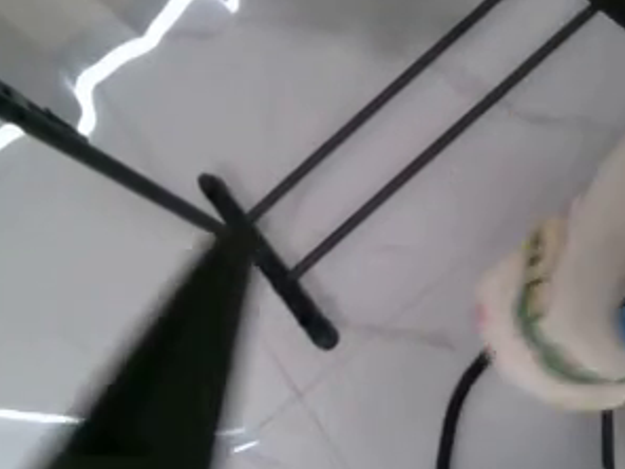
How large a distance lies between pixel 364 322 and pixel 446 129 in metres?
0.350

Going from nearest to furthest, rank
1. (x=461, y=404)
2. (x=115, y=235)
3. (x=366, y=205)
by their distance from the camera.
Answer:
(x=461, y=404), (x=366, y=205), (x=115, y=235)

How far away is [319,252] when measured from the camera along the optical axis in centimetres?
116.4

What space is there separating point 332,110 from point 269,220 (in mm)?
227

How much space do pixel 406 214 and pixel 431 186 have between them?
0.203 ft

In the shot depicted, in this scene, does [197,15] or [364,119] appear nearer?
[364,119]

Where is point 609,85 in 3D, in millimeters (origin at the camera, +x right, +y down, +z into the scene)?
(477, -239, 1057)

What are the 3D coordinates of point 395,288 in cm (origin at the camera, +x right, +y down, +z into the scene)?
(13.8, 8.8, 109.3)

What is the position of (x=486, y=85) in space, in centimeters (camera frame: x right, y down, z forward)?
(29.6, -25.0, 113.7)

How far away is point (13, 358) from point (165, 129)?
1.677 ft

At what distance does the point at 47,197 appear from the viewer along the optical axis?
142.1 cm

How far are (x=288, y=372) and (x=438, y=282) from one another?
0.284 meters

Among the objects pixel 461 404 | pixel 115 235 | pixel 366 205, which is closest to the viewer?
pixel 461 404

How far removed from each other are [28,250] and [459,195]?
845 millimetres

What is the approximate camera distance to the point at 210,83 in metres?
1.358

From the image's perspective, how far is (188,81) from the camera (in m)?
1.379

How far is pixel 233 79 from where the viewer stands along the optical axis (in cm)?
134.2

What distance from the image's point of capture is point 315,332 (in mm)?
1093

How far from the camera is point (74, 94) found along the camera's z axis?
144.6 cm

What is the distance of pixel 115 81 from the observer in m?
1.446

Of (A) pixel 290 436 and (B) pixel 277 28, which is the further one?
(B) pixel 277 28

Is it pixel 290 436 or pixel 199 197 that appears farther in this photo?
pixel 199 197

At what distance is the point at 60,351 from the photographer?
51.01 inches
